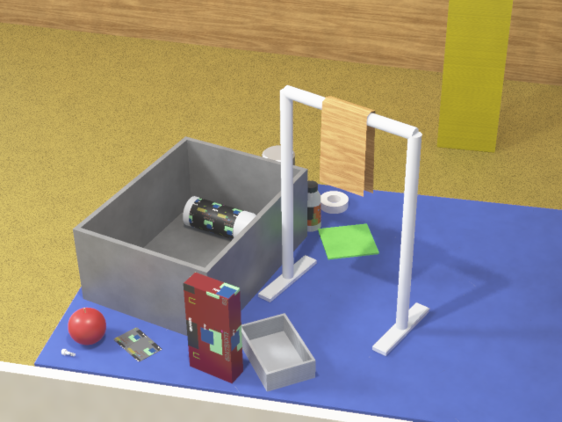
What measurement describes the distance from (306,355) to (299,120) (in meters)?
2.419

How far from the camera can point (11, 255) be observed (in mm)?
3448

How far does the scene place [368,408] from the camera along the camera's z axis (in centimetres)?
180.2

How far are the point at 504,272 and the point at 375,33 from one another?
8.471ft

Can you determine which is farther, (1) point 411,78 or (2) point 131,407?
(1) point 411,78

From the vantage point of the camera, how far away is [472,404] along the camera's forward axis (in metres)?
1.806

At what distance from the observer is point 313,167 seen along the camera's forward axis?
389.5 centimetres

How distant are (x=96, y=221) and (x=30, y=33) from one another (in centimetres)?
317.0

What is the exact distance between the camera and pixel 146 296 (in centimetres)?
196.7

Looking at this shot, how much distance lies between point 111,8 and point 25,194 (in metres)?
1.411

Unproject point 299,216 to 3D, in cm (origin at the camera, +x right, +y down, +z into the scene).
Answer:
(3.8, 1.2, 216.8)

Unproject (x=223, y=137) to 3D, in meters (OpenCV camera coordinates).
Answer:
(-0.228, -0.291, 4.092)

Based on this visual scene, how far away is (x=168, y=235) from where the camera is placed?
2242mm

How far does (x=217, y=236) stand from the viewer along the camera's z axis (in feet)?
7.331

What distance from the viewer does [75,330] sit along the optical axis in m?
1.913

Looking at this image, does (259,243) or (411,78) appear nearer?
(259,243)

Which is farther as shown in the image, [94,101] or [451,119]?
[94,101]
